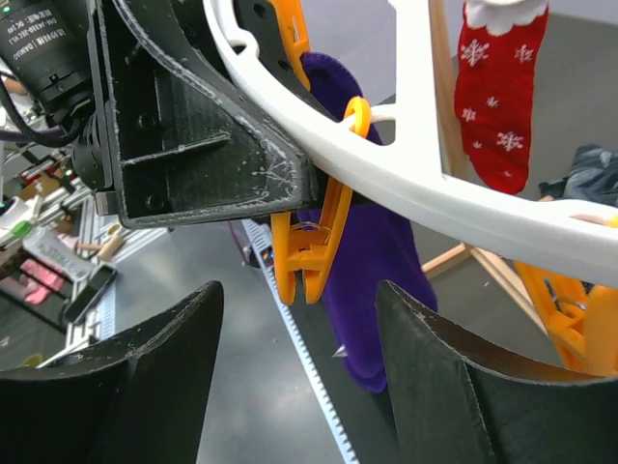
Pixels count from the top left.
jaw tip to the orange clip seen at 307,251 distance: 19 mm
